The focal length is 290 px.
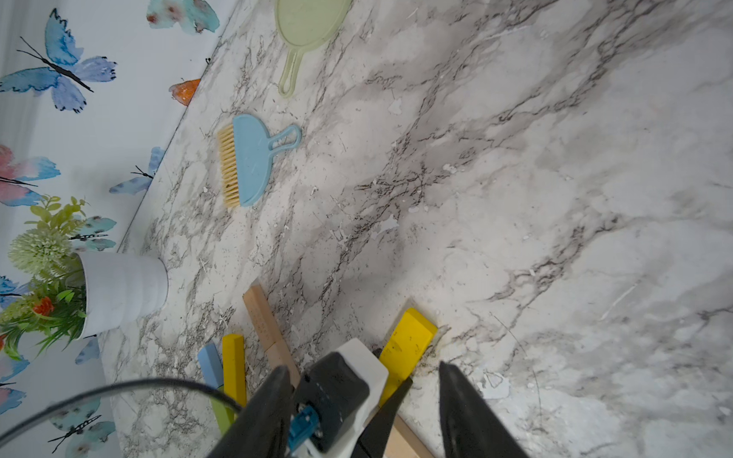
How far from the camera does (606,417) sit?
201 millimetres

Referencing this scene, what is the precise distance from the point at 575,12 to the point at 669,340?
213 mm

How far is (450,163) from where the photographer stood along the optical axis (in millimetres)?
252

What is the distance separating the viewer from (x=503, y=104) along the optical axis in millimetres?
229

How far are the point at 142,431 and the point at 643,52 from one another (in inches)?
34.58

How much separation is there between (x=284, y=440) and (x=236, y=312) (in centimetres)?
36.3

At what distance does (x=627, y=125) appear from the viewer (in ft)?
0.630

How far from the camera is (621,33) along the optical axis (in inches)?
7.59

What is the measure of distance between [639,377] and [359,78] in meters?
0.318

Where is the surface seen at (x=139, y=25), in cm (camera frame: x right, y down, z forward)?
(-32.5, -27.1, 38.9)

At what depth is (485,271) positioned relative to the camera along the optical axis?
9.36 inches

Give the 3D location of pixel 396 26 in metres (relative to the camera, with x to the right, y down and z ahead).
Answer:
(0.029, -0.185, 0.276)

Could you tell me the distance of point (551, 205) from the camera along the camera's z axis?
0.215 metres

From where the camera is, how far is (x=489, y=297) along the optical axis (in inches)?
9.32

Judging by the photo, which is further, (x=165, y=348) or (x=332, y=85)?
(x=165, y=348)

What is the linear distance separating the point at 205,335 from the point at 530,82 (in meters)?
0.521

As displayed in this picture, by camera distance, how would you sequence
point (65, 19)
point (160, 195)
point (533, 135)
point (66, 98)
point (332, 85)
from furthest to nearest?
1. point (160, 195)
2. point (66, 98)
3. point (65, 19)
4. point (332, 85)
5. point (533, 135)

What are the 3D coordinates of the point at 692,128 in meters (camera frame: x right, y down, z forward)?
(0.196, -0.057, 0.178)

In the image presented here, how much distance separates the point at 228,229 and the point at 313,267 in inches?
6.80

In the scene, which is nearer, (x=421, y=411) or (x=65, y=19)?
(x=421, y=411)

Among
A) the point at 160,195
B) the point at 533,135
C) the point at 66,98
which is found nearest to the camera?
the point at 533,135

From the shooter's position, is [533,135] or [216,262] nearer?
[533,135]

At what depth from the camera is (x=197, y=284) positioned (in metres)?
0.464
